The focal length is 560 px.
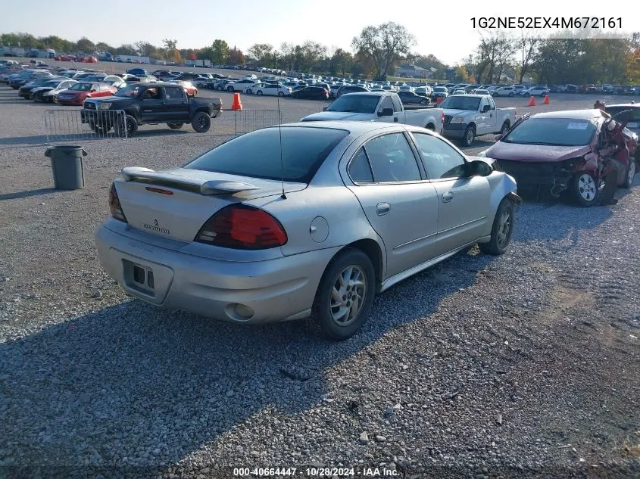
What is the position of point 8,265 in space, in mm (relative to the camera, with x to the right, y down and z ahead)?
(-3241, 268, 5812)

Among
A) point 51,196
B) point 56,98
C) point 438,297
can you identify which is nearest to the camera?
point 438,297

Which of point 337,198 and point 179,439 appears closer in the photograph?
point 179,439

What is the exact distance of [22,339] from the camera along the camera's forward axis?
420 centimetres

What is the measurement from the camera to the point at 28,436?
3090 mm

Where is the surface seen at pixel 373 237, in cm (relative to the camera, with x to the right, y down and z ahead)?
(42, -1, 440)

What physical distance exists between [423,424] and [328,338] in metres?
1.16

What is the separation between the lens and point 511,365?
4102mm

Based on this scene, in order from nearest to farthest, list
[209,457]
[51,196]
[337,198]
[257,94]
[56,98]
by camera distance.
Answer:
[209,457] < [337,198] < [51,196] < [56,98] < [257,94]

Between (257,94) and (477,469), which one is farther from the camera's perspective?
(257,94)

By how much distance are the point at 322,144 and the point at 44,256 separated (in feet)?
11.6

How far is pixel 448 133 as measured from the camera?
60.4ft

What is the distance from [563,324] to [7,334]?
455cm

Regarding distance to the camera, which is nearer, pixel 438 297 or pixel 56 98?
pixel 438 297

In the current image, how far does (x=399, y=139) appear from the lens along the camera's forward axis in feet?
16.9

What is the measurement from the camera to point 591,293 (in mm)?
5613

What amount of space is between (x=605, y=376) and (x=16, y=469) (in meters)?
3.77

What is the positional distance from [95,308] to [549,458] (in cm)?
370

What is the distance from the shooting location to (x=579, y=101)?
58062 millimetres

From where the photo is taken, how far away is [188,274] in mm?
3668

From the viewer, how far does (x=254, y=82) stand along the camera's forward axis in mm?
53875

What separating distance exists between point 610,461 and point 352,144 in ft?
9.34

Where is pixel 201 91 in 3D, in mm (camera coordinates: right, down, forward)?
(-11295, -14191, 53375)
